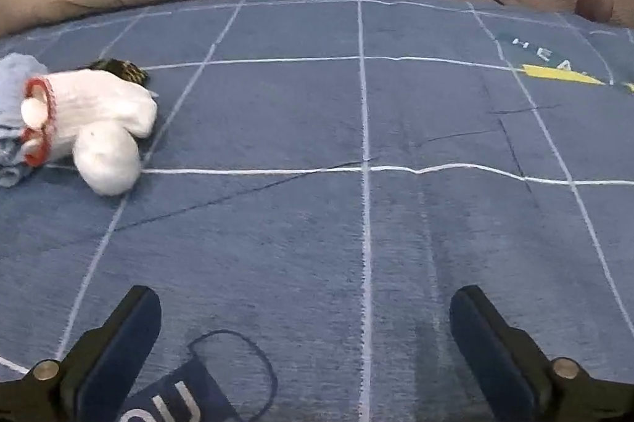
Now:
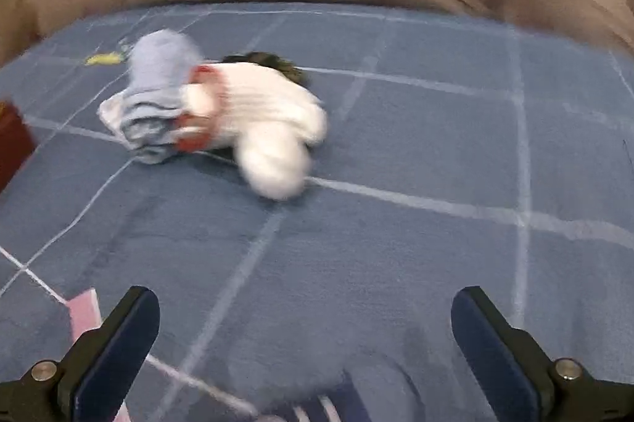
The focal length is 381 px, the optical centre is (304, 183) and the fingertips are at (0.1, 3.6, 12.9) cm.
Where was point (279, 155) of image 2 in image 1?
[107, 151]
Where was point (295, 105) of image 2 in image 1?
[125, 101]
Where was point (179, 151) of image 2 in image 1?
[32, 168]
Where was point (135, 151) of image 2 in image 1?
out of view
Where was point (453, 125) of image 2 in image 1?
[292, 94]
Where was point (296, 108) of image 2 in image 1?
[127, 104]
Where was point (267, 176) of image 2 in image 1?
[100, 174]
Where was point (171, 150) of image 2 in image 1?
[25, 169]
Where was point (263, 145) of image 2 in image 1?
[93, 145]
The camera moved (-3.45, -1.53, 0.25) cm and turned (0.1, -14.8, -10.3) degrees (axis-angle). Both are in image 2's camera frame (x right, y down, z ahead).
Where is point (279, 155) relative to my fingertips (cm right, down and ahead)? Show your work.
In image 1: (107, 151)
Lens distortion: too large to triangulate
Depth ≈ 18.9 cm
Right of the camera = (x − centre x) × depth / focal length = (279 − 304) × 18.9 / 381 = -1.2 cm
Down from the camera = (y − centre y) × depth / focal length = (155 − 183) × 18.9 / 381 = -1.4 cm
Offset = (right, down, depth) − fingertips = (-1.2, -1.4, 18.9) − (0.1, 3.6, 12.9) = (-1.3, -5.0, 6.0) cm
Between the fingers? no
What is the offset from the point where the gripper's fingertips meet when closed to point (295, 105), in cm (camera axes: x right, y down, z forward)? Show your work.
In image 1: (125, 101)
Lens distortion: too large to triangulate
Depth ≈ 22.2 cm
Right of the camera ≈ -0.6 cm
Down from the camera ≈ -4.7 cm
Offset = (right, down, depth) − fingertips = (-0.6, -4.7, 22.2) − (0.1, 3.6, 12.9) = (-0.7, -8.3, 9.3) cm
Between the fingers? no
